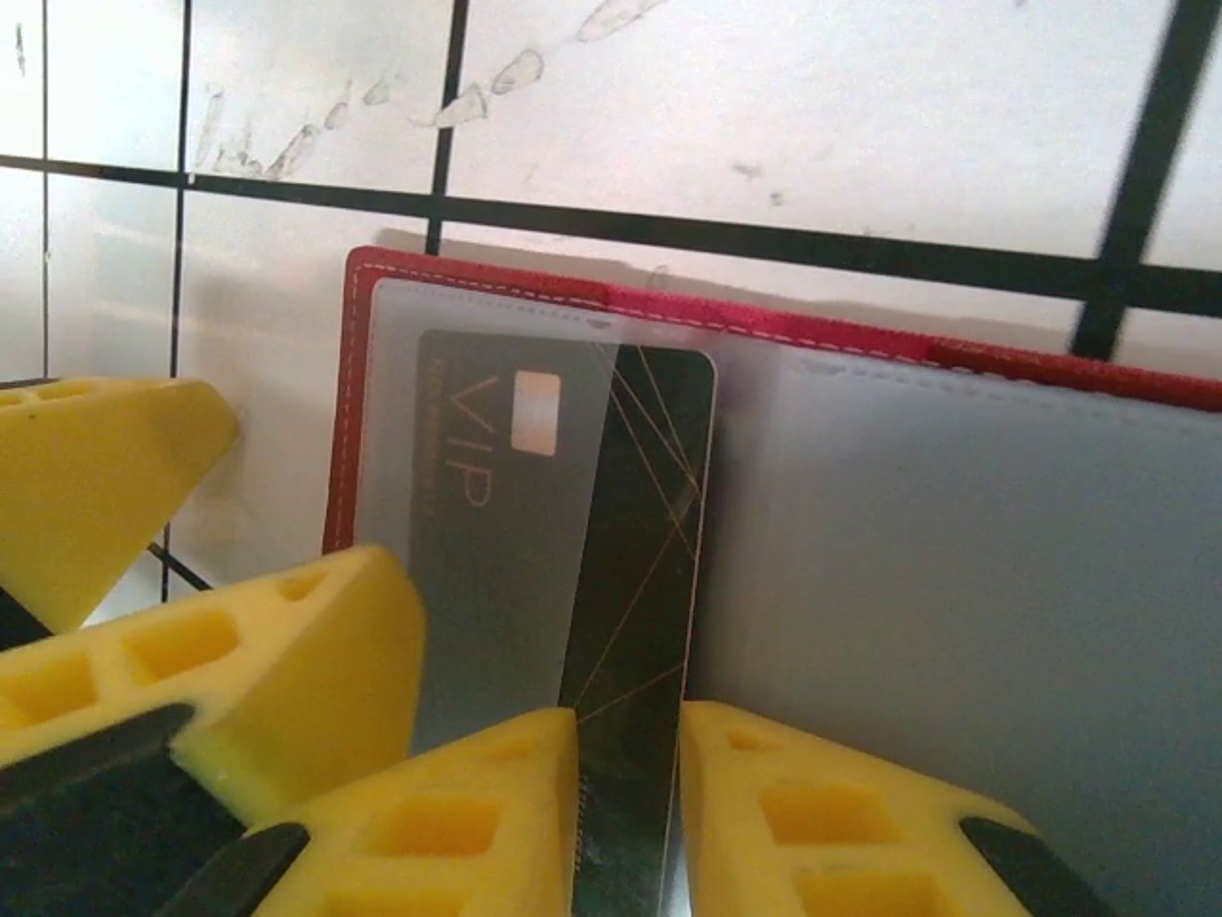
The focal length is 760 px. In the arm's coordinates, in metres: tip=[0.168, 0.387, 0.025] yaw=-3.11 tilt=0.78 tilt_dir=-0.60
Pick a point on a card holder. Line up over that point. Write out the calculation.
Card holder: at (955, 574)
Going straight down, the gripper lands at: (647, 734)
Offset right in the image ≈ 0.037 m
Offset up in the image ≈ 0.024 m
Image right, in the arm's axes = (cos(yaw), sin(yaw)) = (cos(-3.11), sin(-3.11)) = (-1.000, -0.032)
Image up, in the arm's axes = (-sin(yaw), cos(yaw)) = (0.032, -1.000)
Move = offset right × image right + offset up × image up = 0.037 × (-1.000, -0.032) + 0.024 × (0.032, -1.000) = (-0.036, -0.025) m
New position = tip + move = (0.168, 0.387) + (-0.036, -0.025) = (0.132, 0.362) m
Distance to move = √((-0.036)² + (-0.025)²) = 0.044 m
Lined up before moving (within 0.02 m)? 0.044 ≥ 0.02, so no
